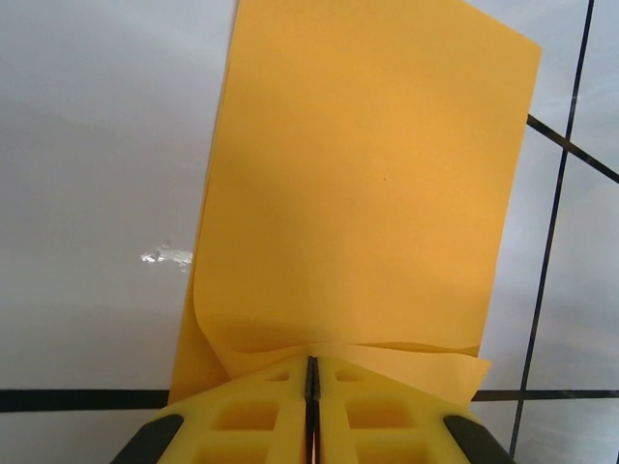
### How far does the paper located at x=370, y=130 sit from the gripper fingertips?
2.5 inches.

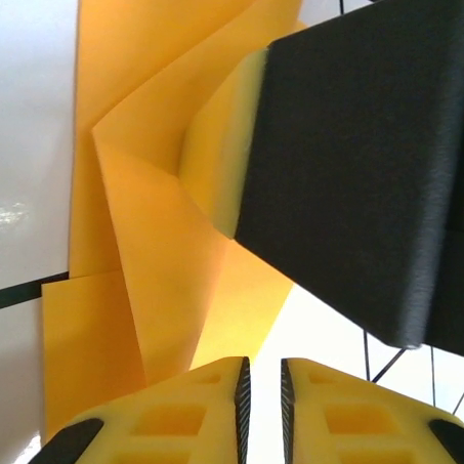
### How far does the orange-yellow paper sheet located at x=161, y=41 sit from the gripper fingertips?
3.6 inches.

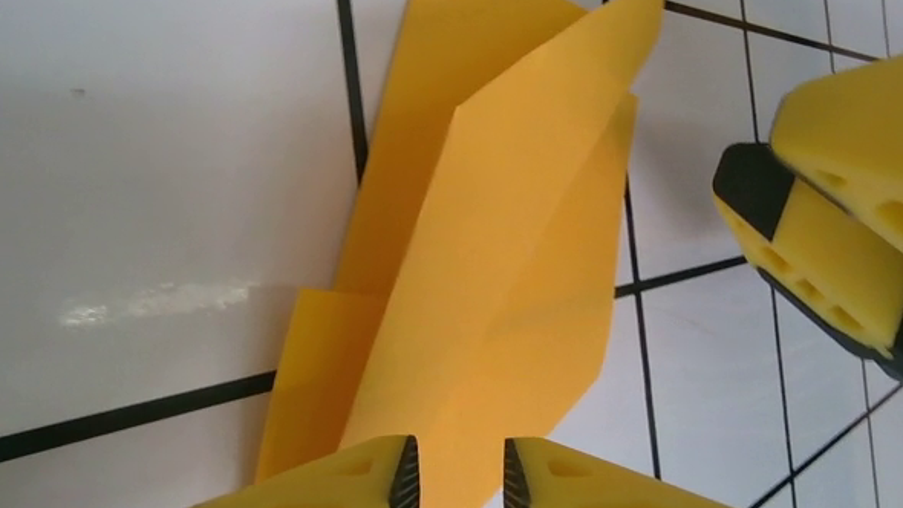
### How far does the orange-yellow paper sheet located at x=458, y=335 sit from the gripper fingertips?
1.9 inches.

